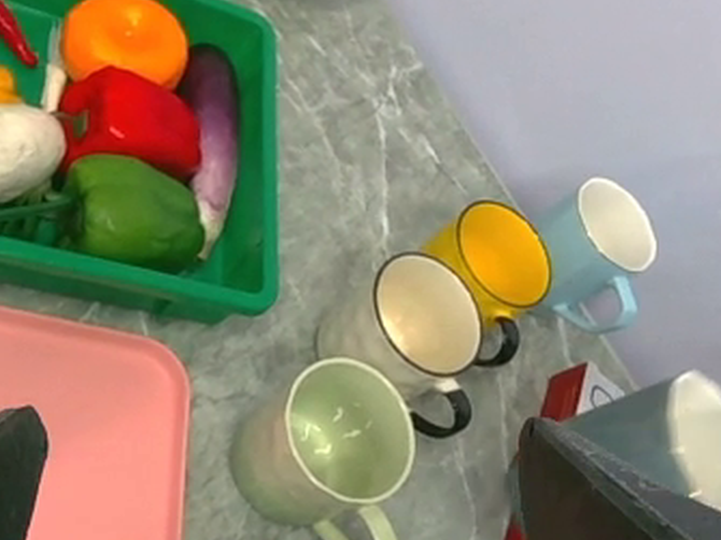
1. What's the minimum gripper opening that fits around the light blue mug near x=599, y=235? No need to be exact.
86 millimeters
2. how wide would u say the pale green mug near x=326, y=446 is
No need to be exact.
95 millimeters
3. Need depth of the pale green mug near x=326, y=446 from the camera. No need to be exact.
571 millimeters
